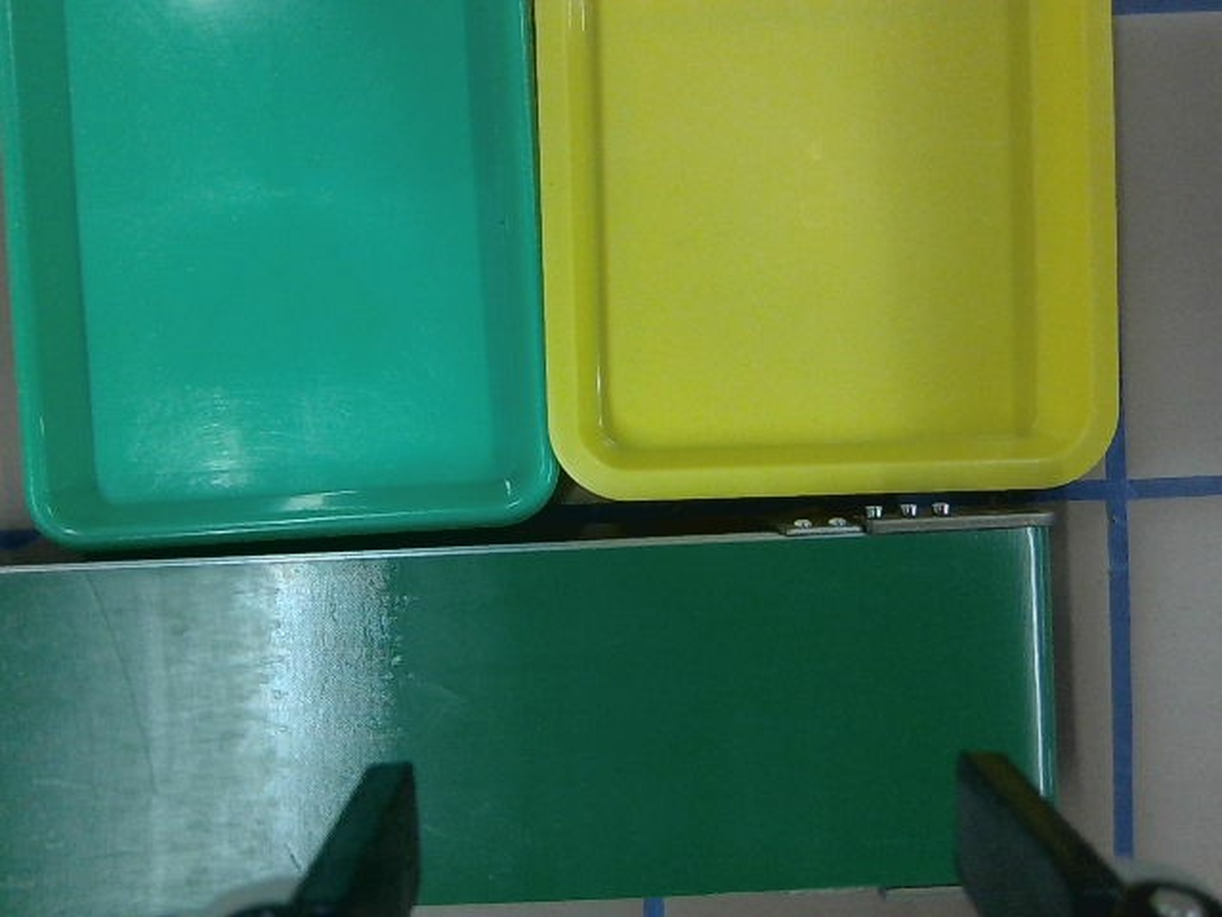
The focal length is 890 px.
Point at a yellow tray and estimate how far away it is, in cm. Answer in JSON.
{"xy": [829, 214], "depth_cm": 43.5}
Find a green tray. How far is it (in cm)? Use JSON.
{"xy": [273, 209], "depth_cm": 43.6}
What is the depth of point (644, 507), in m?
0.441
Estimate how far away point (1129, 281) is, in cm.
43.6
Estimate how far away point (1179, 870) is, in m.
0.446
